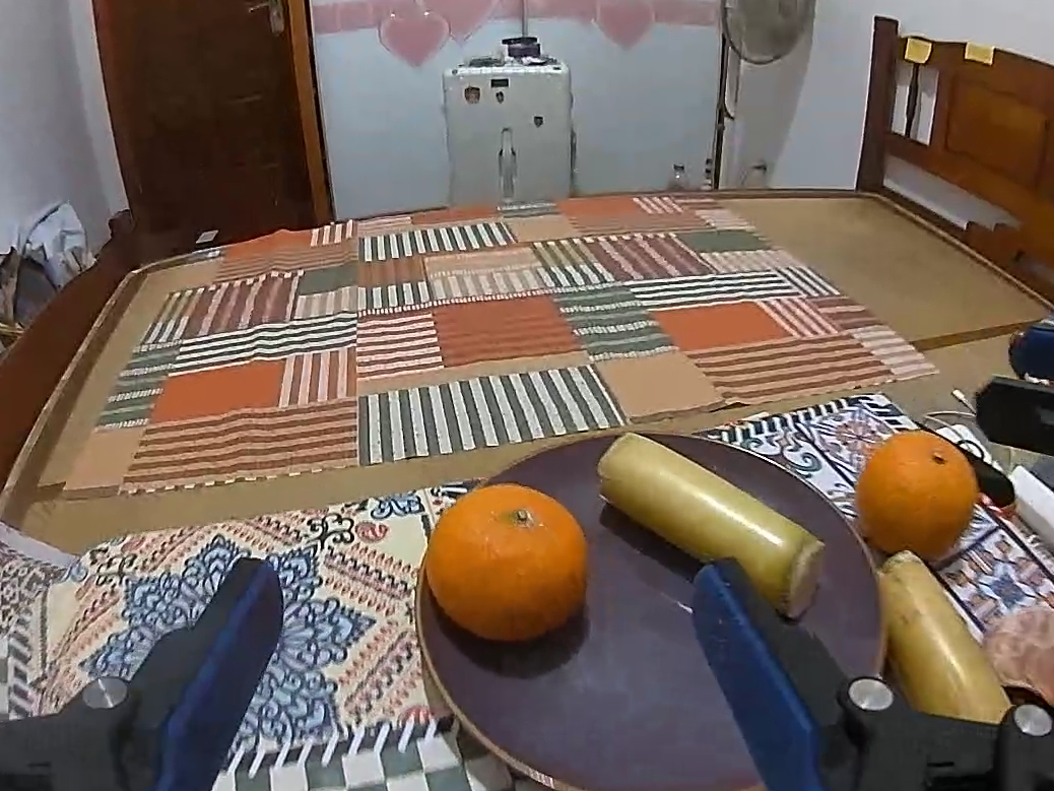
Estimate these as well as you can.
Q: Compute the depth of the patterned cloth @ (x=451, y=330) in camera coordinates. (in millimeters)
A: 858 mm or so.
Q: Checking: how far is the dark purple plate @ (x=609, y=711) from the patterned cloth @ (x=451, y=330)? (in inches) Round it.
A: I'd say 27 in.
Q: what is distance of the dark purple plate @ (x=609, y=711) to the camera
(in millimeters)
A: Somewhere near 210 mm.
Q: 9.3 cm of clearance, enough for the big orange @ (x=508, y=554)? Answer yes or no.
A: yes
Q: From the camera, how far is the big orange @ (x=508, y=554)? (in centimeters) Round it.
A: The depth is 22 cm.
